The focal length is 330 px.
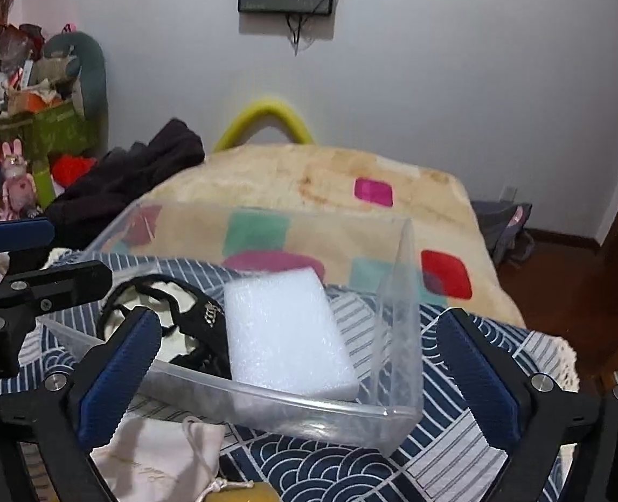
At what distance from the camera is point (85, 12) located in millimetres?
1086

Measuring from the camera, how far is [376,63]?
122.6 centimetres

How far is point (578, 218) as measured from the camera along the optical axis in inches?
60.19

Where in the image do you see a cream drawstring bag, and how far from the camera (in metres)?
[161,467], 0.139 metres

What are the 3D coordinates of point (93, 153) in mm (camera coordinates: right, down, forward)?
(-1205, -520, 1521)

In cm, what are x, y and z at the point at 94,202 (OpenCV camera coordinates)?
(-49.7, -10.2, 65.2)

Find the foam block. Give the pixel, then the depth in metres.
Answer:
[287, 340], 0.220 metres

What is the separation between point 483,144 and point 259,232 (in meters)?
1.477

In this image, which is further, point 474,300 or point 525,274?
point 525,274

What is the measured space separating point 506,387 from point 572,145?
1.899 m

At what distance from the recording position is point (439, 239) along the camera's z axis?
1.926ft

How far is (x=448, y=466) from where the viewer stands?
0.553 ft

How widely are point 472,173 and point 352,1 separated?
97.8 cm

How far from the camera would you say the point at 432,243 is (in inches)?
22.65

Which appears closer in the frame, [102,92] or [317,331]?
[317,331]

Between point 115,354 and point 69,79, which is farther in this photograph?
point 69,79

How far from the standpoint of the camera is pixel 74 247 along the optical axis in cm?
62.1

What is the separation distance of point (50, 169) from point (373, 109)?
4.337 ft

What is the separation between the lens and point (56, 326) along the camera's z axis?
17.1 cm

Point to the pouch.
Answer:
(177, 316)
